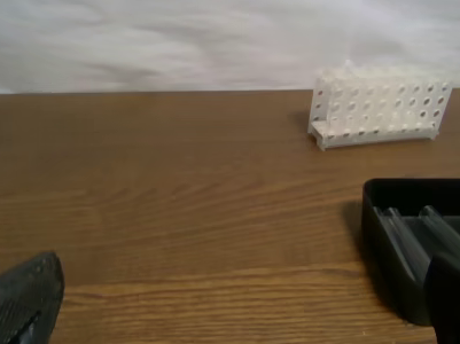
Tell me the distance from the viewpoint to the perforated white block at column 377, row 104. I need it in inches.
About 18.7 inches

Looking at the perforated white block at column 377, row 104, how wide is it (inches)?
About 3.8 inches

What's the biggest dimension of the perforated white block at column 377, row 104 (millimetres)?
About 182 millimetres

